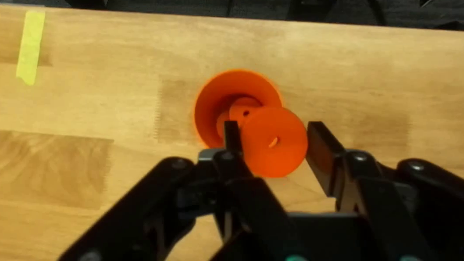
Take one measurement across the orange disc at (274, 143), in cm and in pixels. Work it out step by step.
True size ≈ 3.6 cm
Endpoints: (274, 107), (274, 176)
Size in the image = 176 - 107 = 69 px
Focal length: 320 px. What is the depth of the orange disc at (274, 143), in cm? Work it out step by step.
Distance from the camera = focal length · true size / size in the image = 320 · 3.6 / 69 = 16.7 cm
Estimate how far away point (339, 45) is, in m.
0.356
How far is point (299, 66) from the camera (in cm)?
35.5
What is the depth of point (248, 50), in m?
0.361
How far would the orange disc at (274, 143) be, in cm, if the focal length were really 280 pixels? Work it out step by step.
Distance from the camera = focal length · true size / size in the image = 280 · 3.6 / 69 = 14.6 cm
